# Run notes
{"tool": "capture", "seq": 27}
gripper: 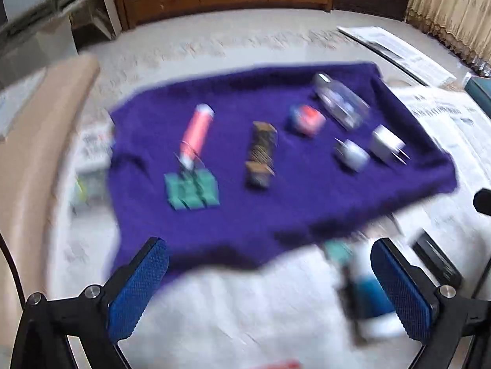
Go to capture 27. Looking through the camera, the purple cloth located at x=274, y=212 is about 21.3 cm away.
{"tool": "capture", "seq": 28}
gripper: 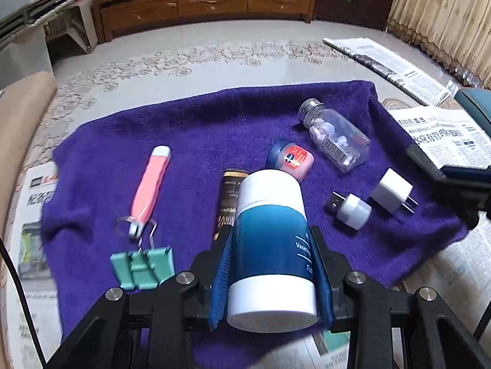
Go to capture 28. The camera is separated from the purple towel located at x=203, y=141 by 22.9 cm.
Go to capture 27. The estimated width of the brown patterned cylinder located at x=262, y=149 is 2.5 cm.
